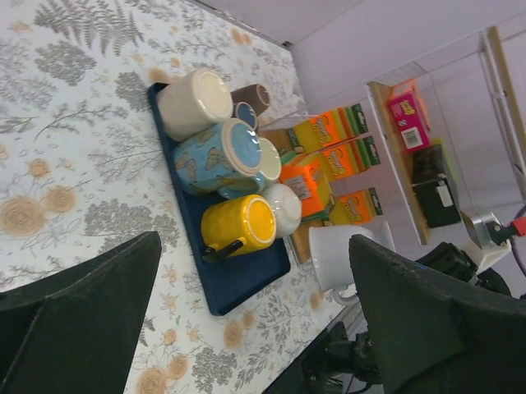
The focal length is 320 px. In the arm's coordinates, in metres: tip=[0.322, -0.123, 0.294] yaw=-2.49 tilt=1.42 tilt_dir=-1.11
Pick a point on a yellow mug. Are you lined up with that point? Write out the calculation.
Yellow mug: at (238, 226)
Where the gripper would land if lowered vertically: (34, 296)
Error right in the picture: about 0.202 m
Error up in the picture: about 0.115 m
Picture right, in the arm's axes = (cos(yaw), sin(yaw)) = (cos(-2.49), sin(-2.49)) = (-0.795, -0.606)
Picture up, in the arm's axes = (-sin(yaw), cos(yaw)) = (0.606, -0.795)
Move = error right * picture right + error up * picture up = 0.202 * (-0.795, -0.606) + 0.115 * (0.606, -0.795) = (-0.091, -0.214) m
Target = tip + move = (0.322, -0.123) + (-0.091, -0.214) = (0.231, -0.337) m
Length of the move = sqrt((-0.091)^2 + (-0.214)^2) = 0.233 m
Lined up (within 0.02 m)? 0.233 >= 0.02, so no
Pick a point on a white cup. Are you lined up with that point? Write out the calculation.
White cup: at (327, 241)
Where the gripper would land if lowered vertically: (34, 296)
Error right in the picture: about 0.232 m
Error up in the picture: about 0.076 m
Picture right, in the arm's axes = (cos(yaw), sin(yaw)) = (cos(-2.49), sin(-2.49)) = (-0.795, -0.606)
Picture up, in the arm's axes = (-sin(yaw), cos(yaw)) = (0.606, -0.795)
Move = error right * picture right + error up * picture up = 0.232 * (-0.795, -0.606) + 0.076 * (0.606, -0.795) = (-0.138, -0.201) m
Target = tip + move = (0.322, -0.123) + (-0.138, -0.201) = (0.184, -0.324) m
Length of the move = sqrt((-0.138)^2 + (-0.201)^2) = 0.244 m
Lined up (within 0.02 m)? 0.244 >= 0.02, so no
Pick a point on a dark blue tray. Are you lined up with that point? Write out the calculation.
Dark blue tray: at (231, 281)
Where the gripper would land if lowered vertically: (34, 296)
Error right in the picture: about 0.269 m
Error up in the picture: about 0.059 m
Picture right, in the arm's axes = (cos(yaw), sin(yaw)) = (cos(-2.49), sin(-2.49)) = (-0.795, -0.606)
Picture up, in the arm's axes = (-sin(yaw), cos(yaw)) = (0.606, -0.795)
Move = error right * picture right + error up * picture up = 0.269 * (-0.795, -0.606) + 0.059 * (0.606, -0.795) = (-0.178, -0.210) m
Target = tip + move = (0.322, -0.123) + (-0.178, -0.210) = (0.144, -0.333) m
Length of the move = sqrt((-0.178)^2 + (-0.210)^2) = 0.275 m
Lined up (within 0.02 m)? 0.275 >= 0.02, so no
